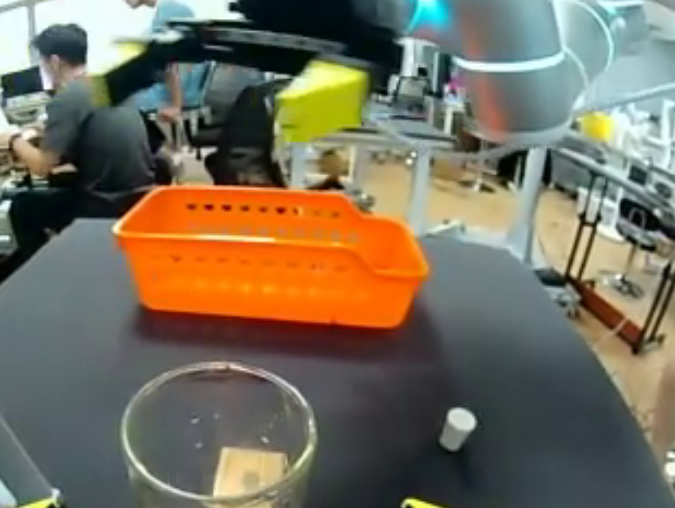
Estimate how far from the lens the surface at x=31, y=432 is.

26.6 centimetres

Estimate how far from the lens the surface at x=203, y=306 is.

43.2 centimetres

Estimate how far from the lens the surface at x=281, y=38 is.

23.5 centimetres

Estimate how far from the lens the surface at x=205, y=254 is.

39.7 centimetres

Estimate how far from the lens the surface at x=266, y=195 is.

52.9 centimetres

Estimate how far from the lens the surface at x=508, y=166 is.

437.1 centimetres

